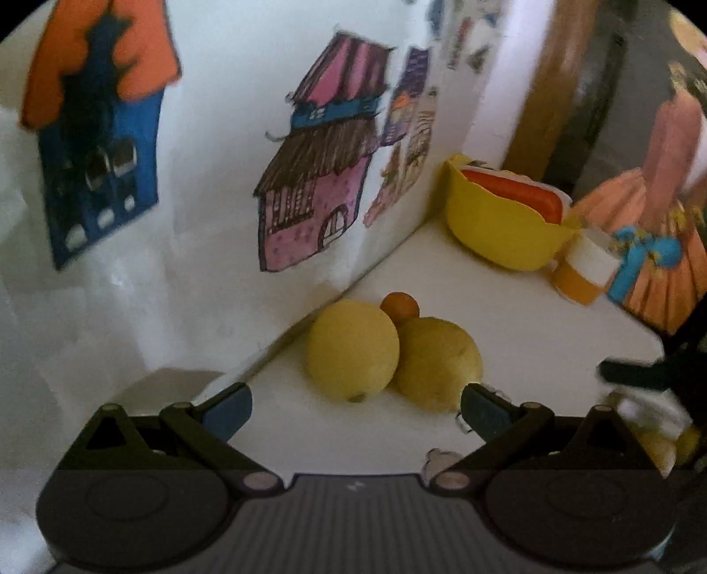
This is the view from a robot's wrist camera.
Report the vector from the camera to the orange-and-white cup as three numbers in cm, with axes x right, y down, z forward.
31.6, -5.7, 35.9
